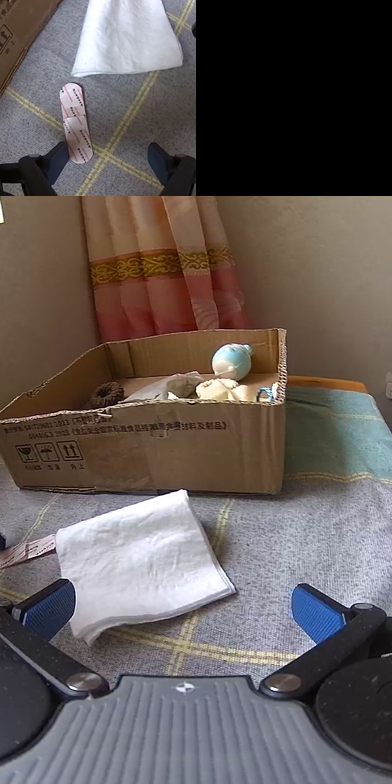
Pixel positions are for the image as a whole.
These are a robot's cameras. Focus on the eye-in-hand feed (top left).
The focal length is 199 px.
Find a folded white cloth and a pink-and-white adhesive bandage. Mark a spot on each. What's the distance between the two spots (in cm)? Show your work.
Folded white cloth: pixel (127, 29), depth ≈ 17.0 cm
Pink-and-white adhesive bandage: pixel (76, 123), depth ≈ 16.9 cm
Difference in the image plane ≈ 9.5 cm
Depth difference = 17.0 − 16.9 = 0.1 cm
Straight-line distance = √(difference in the image plane² + depth difference²) = √(9.5² + 0.1²) = 9.5 cm
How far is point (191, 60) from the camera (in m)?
0.185
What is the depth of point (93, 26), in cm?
16.0
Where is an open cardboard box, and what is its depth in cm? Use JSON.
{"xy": [9, 26], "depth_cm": 13.4}
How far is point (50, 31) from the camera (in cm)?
18.5
